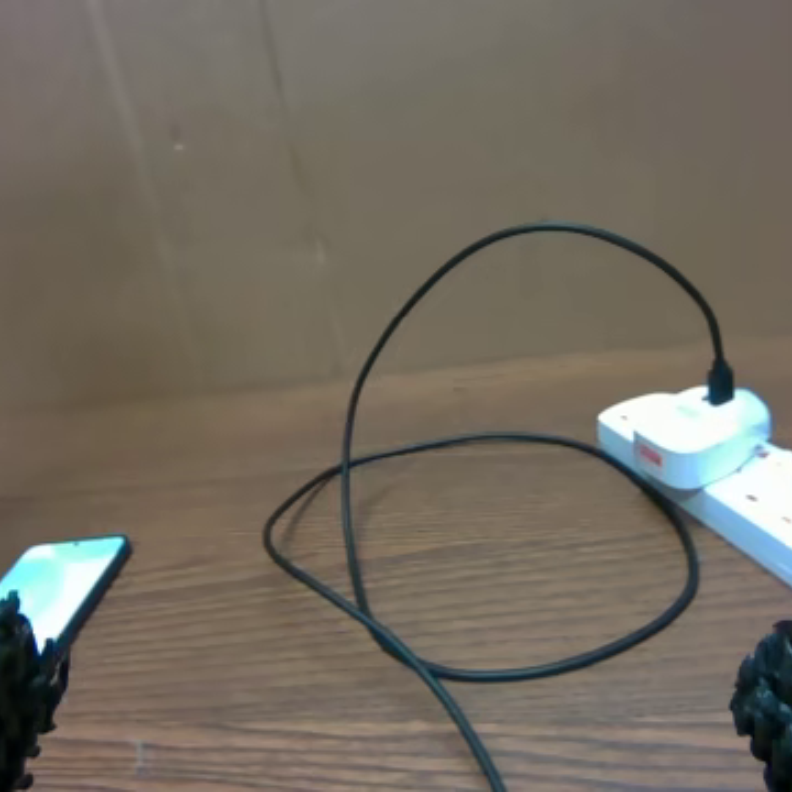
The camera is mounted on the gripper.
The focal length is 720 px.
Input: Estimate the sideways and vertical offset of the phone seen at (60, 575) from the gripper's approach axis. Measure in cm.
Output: You'd move 21.9 cm left and 21.1 cm down.
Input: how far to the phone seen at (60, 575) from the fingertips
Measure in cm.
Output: The phone seen at (60, 575) is 41.1 cm away.
